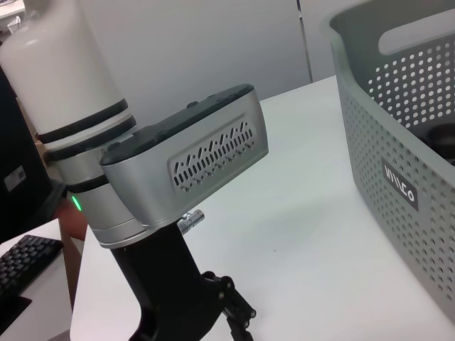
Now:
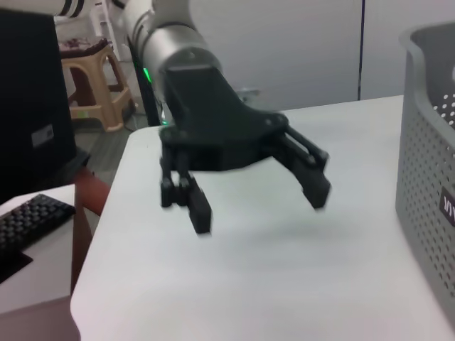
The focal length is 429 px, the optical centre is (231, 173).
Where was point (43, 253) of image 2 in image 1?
[40, 292]
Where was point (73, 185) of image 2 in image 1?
[56, 220]
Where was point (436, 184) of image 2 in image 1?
[376, 154]
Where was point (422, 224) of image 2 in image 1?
[375, 193]
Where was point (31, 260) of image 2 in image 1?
[30, 301]
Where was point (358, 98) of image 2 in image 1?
[310, 80]
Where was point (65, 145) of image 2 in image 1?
[39, 183]
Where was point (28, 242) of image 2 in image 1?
[23, 285]
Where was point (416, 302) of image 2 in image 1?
[384, 264]
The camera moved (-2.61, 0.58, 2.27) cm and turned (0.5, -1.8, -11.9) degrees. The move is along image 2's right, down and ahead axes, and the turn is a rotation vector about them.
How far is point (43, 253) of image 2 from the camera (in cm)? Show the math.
In image 1: (40, 292)
Lens distortion: small
Without the rotation = (40, 292) rotated by (-0.5, 1.8, 11.9) degrees = (35, 254)
Shift in x = 35 - 43 = -8 px, too small to triangulate
Estimated depth ~ 83.5 cm
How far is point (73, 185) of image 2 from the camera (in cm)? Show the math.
In image 1: (56, 220)
Lens distortion: small
Without the rotation = (56, 220) rotated by (-0.5, 1.8, 11.9) degrees = (65, 188)
Shift in x = 65 - 73 = -8 px, too small to triangulate
Estimated depth ~ 100.7 cm
